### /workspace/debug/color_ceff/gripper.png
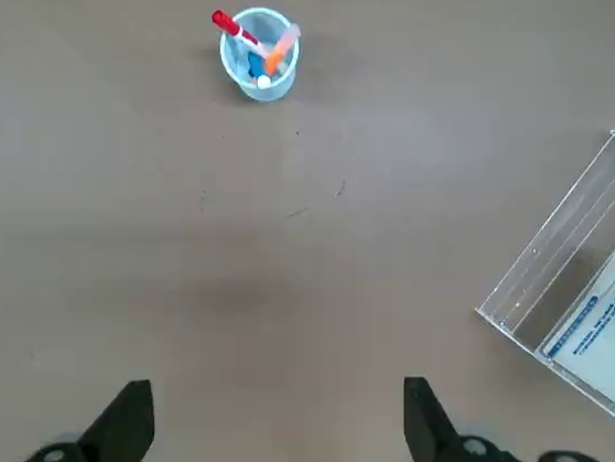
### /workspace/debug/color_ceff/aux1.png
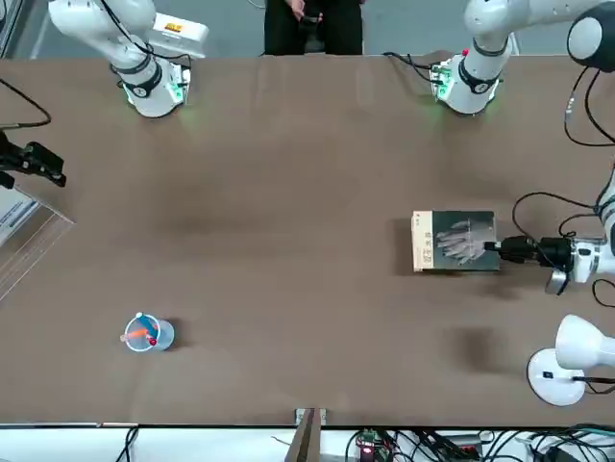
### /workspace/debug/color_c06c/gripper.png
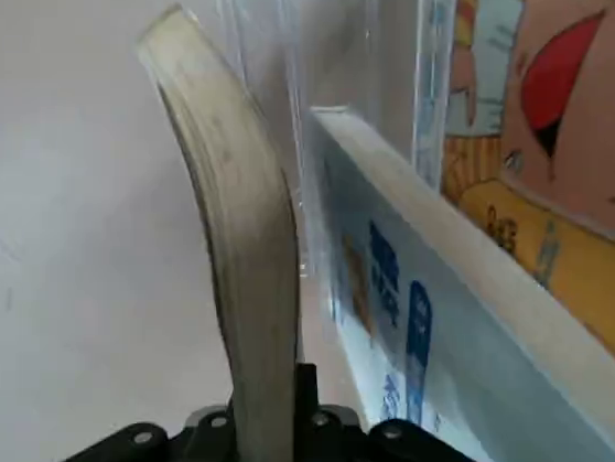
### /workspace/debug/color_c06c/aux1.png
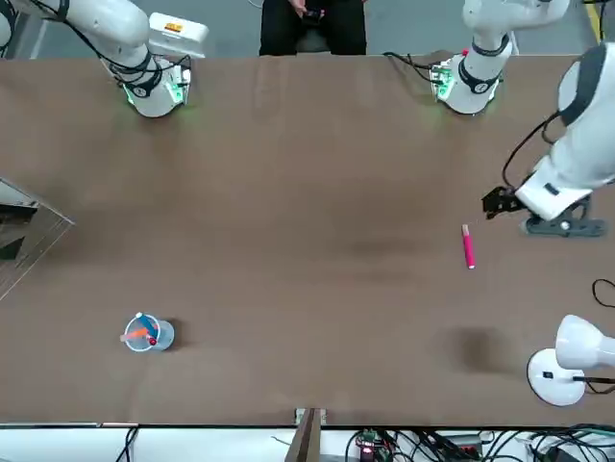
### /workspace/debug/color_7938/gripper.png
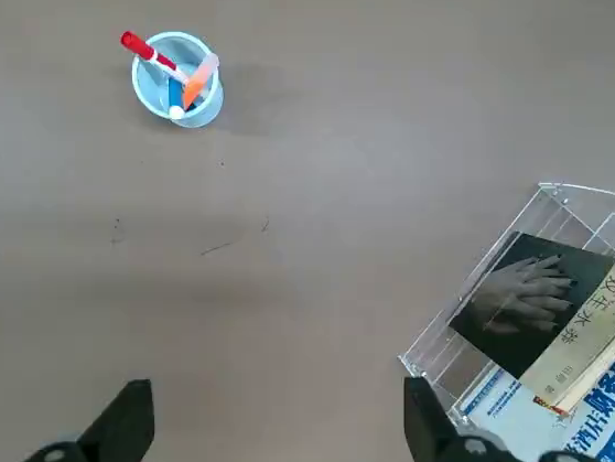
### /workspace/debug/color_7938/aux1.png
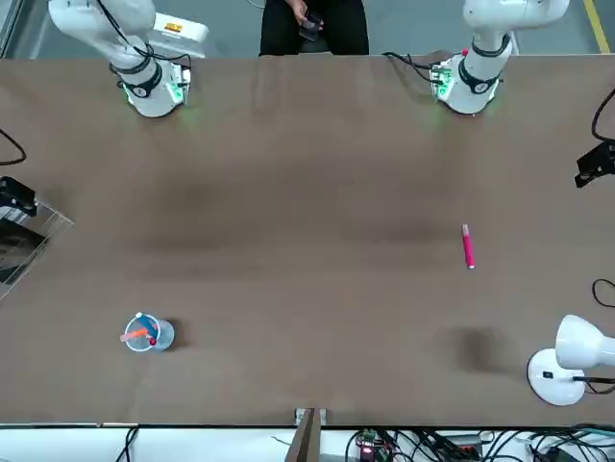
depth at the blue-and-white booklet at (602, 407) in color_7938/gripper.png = 40.1 centimeters
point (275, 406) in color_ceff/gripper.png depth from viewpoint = 64.0 centimeters
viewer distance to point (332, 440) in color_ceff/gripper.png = 64.6 centimeters
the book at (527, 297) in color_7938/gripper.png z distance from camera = 50.5 centimeters
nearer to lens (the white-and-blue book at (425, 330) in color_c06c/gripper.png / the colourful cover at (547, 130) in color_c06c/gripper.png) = The colourful cover
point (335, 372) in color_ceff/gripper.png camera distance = 63.3 centimeters
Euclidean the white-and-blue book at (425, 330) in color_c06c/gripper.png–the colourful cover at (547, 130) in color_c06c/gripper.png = 7.6 centimeters
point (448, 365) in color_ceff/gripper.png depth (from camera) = 63.0 centimeters
